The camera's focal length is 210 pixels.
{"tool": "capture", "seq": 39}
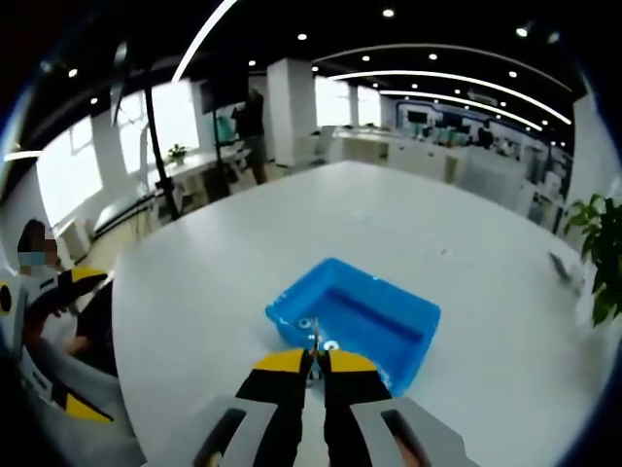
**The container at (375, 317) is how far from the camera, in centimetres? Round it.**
26 cm

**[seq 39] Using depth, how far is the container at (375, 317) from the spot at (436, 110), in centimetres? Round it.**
532 cm

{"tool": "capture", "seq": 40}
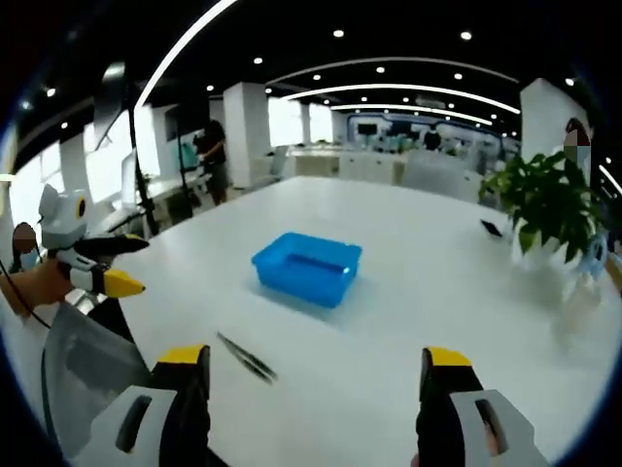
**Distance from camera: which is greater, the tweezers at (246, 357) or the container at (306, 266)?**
the container

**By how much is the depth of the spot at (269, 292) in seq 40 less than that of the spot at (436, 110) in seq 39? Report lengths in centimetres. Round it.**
299 cm

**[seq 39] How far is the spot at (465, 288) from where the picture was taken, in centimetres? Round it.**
28 cm

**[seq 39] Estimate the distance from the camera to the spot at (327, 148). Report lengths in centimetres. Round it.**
181 cm

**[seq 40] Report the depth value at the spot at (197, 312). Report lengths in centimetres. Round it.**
31 cm

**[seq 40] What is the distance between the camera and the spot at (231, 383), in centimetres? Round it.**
20 cm

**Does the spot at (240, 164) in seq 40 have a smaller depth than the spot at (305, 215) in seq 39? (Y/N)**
N

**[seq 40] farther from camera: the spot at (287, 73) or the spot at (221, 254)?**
the spot at (287, 73)

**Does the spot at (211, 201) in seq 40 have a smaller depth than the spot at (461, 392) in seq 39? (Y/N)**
N

